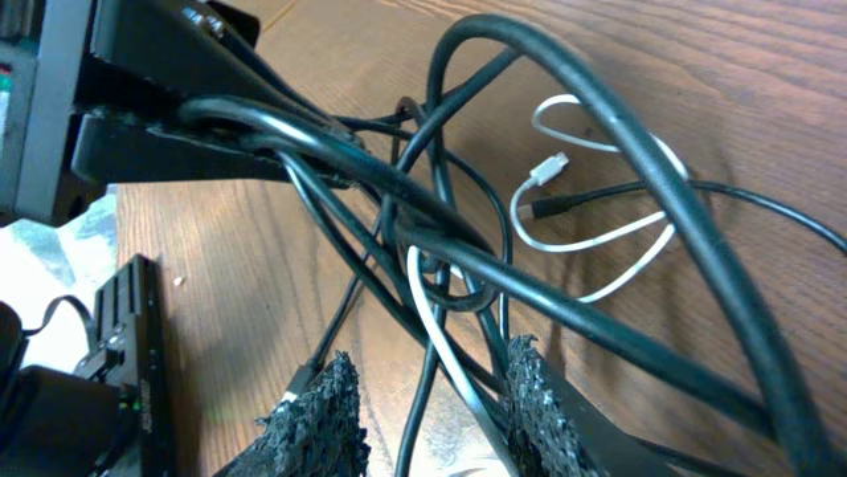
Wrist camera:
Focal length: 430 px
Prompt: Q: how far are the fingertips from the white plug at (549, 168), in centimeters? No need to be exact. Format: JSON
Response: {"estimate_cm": 19}

